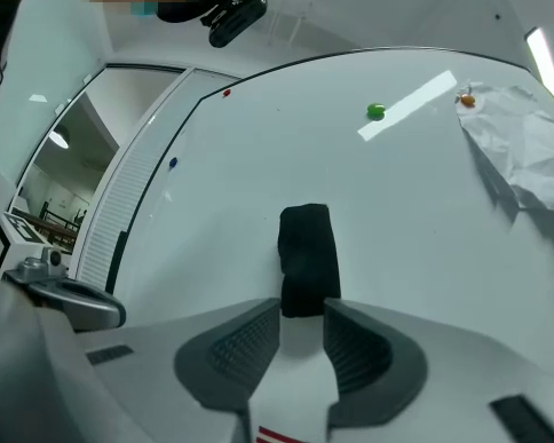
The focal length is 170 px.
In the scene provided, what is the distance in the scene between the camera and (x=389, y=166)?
0.633 ft

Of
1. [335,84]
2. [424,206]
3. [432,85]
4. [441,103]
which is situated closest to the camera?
[424,206]

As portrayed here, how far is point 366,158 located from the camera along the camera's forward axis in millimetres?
211

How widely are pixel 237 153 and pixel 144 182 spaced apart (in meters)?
0.776

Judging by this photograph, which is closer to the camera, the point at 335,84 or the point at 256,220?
the point at 256,220

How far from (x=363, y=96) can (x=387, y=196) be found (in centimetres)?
22.6

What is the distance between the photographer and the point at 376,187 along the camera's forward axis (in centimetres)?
19.2

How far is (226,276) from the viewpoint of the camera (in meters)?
0.232

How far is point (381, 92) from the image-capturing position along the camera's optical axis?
250 mm

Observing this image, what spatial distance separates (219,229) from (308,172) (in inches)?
6.39

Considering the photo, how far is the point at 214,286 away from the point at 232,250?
58 millimetres

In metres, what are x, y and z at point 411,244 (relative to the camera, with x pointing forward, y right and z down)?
(0.151, 0.140, 0.025)

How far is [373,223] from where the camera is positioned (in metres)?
0.177

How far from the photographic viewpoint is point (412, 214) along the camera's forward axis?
0.527ft

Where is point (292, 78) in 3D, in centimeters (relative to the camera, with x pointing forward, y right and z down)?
(39.6, 3.4, -39.3)

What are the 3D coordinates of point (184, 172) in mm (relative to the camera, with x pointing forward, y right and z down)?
(402, -229, -120)

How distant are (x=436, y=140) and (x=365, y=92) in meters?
0.175

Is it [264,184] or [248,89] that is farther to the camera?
[248,89]

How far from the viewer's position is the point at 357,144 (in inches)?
8.91

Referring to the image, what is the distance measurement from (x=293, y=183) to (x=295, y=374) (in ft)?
0.774

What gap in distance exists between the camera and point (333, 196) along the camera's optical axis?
211mm

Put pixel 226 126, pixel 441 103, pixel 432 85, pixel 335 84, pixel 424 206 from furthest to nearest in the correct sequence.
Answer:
pixel 226 126
pixel 335 84
pixel 432 85
pixel 441 103
pixel 424 206

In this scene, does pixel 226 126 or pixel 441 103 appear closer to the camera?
pixel 441 103
